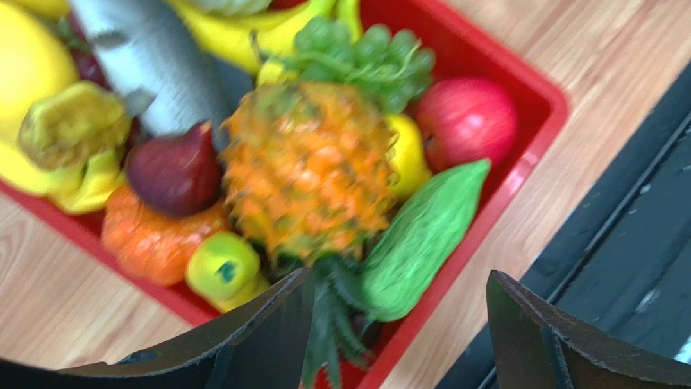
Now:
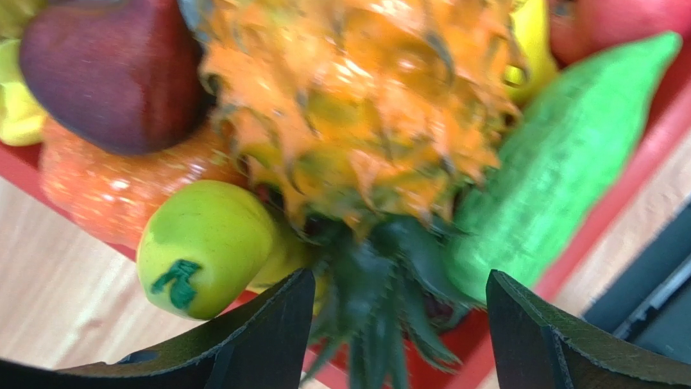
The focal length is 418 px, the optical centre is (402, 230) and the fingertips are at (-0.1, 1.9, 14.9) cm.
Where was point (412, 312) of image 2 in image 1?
[341, 319]
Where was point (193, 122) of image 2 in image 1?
[210, 204]
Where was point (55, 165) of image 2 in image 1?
[116, 224]
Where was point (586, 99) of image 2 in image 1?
[439, 193]
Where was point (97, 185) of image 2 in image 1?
[140, 236]
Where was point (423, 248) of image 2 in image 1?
[341, 275]
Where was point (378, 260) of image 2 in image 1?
[319, 281]
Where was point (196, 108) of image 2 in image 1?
[214, 196]
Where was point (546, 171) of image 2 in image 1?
[416, 232]
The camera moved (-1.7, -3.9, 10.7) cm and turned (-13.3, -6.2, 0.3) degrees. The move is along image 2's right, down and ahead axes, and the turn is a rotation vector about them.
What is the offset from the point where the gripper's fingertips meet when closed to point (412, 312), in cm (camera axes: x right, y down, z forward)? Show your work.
In image 1: (341, 319)
Lens distortion: small
Without the rotation = (341, 319) rotated by (13.3, 6.2, -0.3) degrees = (388, 220)
Shift in y = 220 - 312 = -92 px
Pixels from centre = 220 - 230 = -10 px
Depth = (focal length × move down - pixels from centre × move ahead) / shift = (418 × (-3.9) - (-10) × 10.7) / (-92) = (-1630.2 - (-107)) / (-92) = -1523.2 / (-92) = 16.6 cm
Right of the camera = (x - centre x) × depth / focal length = (412 - 402) × 16.6 / 418 = 0.4 cm
Down from the camera = (y - centre y) × depth / focal length = (312 - 230) × 16.6 / 418 = 3.3 cm
Offset = (right, down, depth) - fingertips = (0.4, 3.3, 16.6) - (-0.1, 1.9, 14.9) = (0.5, 1.4, 1.7) cm
Between the fingers? no
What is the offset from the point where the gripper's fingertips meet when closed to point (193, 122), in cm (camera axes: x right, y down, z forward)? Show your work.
In image 1: (210, 204)
Lens distortion: small
Without the rotation = (210, 204) rotated by (13.3, 6.2, -0.3) degrees = (256, 108)
Shift in x = 256 - 193 = 63 px
Pixels from centre = 256 - 402 = -146 px
Depth = (focal length × move right - pixels from centre × move ahead) / shift = (418 × (-1.7) - (-146) × 10.7) / 63 = (-710.6 - (-1562.2)) / 63 = 851.6 / 63 = 13.5 cm
Right of the camera = (x - centre x) × depth / focal length = (193 - 402) × 13.5 / 418 = -6.8 cm
Down from the camera = (y - centre y) × depth / focal length = (122 - 230) × 13.5 / 418 = -3.5 cm
Offset = (right, down, depth) - fingertips = (-6.8, -3.5, 13.5) - (-0.1, 1.9, 14.9) = (-6.7, -5.4, -1.4) cm
Between the fingers? no
